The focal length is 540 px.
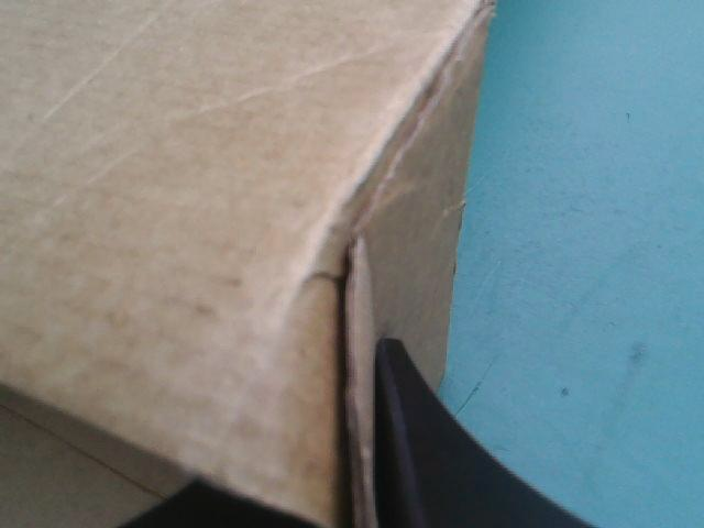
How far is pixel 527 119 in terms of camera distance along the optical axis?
0.309 m

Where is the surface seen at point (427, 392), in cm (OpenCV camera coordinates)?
(1.3, 2.7, 9.4)

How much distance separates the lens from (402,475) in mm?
71

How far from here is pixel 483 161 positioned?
11.74 inches

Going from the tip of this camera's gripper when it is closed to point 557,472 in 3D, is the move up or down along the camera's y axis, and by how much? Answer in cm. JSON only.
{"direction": "down", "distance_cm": 6.0}

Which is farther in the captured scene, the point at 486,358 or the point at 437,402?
the point at 486,358

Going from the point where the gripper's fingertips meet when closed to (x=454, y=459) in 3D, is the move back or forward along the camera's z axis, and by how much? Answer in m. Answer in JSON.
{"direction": "back", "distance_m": 0.047}

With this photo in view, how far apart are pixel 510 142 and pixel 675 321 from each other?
4.78 inches

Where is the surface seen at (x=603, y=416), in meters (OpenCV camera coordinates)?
(0.104, 0.073, 0.225)

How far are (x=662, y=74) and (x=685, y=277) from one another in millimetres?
130

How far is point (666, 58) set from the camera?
12.48 inches

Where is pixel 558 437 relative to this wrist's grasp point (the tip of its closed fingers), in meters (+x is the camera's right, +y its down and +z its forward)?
(0.083, 0.049, 0.101)

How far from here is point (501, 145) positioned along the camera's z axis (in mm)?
302

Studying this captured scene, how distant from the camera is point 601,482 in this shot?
0.700 ft

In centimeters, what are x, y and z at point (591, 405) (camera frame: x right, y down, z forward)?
(10.0, 6.9, 22.8)

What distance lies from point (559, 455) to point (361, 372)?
17.0 cm

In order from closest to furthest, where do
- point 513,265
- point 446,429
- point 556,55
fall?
point 446,429
point 513,265
point 556,55

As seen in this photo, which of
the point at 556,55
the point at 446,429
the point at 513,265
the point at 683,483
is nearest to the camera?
the point at 446,429

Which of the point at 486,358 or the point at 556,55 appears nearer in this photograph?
the point at 486,358

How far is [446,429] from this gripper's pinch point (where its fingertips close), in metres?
0.041

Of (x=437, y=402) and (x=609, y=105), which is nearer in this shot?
(x=437, y=402)

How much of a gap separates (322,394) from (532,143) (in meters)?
0.255

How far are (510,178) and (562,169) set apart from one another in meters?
0.027

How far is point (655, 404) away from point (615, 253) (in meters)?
0.071

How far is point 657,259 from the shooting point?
0.842 feet

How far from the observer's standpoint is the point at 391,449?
80 mm

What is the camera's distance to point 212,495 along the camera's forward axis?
0.216 feet
